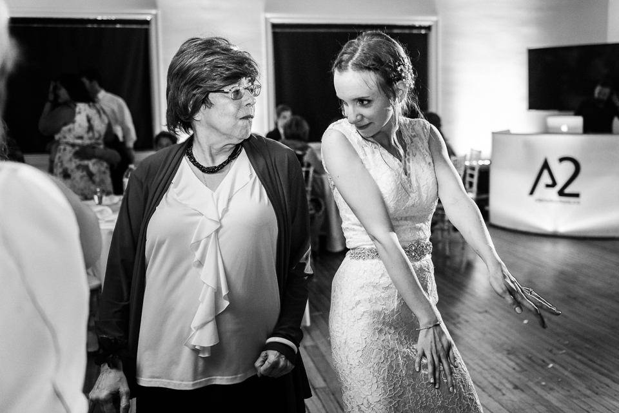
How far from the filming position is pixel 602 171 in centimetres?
712

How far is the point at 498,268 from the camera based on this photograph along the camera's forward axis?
157cm

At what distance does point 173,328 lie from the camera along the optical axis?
5.21 ft

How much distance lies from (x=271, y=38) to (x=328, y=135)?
7812mm

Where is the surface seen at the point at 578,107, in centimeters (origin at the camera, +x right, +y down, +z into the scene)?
(399, -148, 943)

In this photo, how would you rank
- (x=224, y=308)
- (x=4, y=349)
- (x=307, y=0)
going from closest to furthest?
(x=4, y=349) → (x=224, y=308) → (x=307, y=0)

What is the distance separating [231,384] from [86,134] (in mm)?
3884

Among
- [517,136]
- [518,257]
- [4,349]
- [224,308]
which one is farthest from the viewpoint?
[517,136]

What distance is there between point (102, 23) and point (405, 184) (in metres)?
7.75

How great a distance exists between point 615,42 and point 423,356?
983 cm

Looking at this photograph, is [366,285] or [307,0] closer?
[366,285]

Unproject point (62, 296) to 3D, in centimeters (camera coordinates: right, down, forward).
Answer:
(-28, 10, 71)

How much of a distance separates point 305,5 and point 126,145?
11.2 feet

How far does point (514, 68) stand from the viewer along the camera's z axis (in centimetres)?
1020

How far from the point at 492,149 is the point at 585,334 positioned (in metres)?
4.21

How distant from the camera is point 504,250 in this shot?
6879mm

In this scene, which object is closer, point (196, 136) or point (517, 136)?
point (196, 136)

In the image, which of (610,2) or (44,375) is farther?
(610,2)

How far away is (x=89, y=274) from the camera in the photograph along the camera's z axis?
4.03 metres

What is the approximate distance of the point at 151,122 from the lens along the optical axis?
877cm

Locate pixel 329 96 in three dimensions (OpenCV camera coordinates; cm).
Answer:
(29, -165, 948)

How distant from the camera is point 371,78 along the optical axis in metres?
1.66

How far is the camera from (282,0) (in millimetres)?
9180
